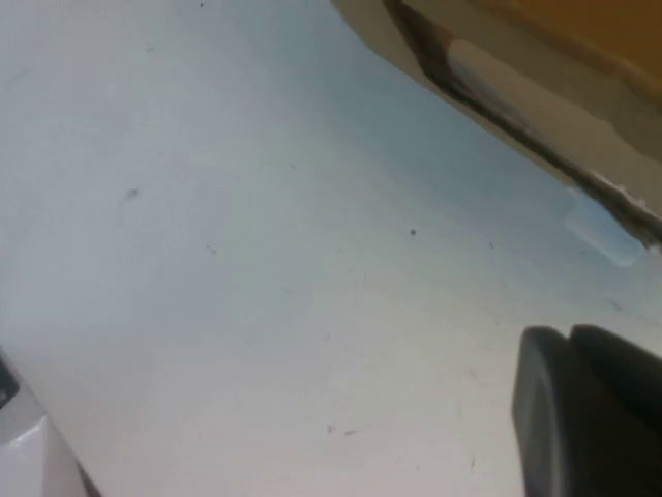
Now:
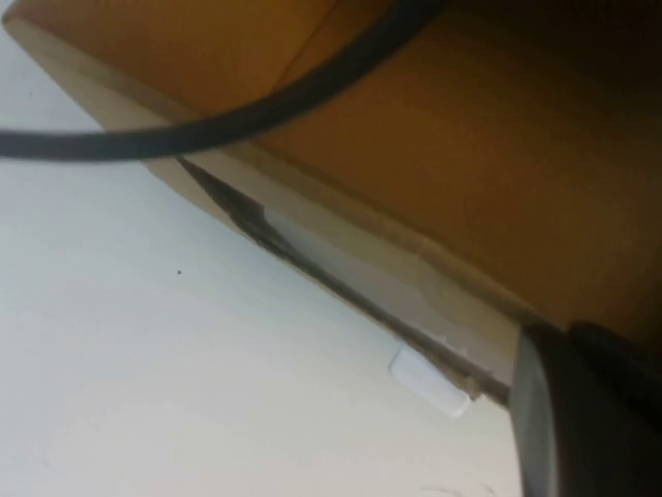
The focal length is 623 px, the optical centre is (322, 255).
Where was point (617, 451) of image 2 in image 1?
on the gripper
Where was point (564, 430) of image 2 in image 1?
on the gripper
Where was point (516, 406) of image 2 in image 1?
on the gripper
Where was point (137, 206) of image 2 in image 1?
out of view
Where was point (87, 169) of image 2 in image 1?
out of view
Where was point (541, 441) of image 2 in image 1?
on the gripper
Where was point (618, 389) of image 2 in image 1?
on the gripper
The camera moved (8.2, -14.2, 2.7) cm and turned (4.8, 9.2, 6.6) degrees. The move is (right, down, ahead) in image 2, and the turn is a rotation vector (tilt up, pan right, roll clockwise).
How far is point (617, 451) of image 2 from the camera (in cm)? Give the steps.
Same point in image 1: it moves with the camera, so can't triangulate
Depth ≈ 6.3 cm
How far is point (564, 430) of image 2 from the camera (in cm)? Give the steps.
Same point in image 1: it moves with the camera, so can't triangulate
Depth ≈ 7.2 cm
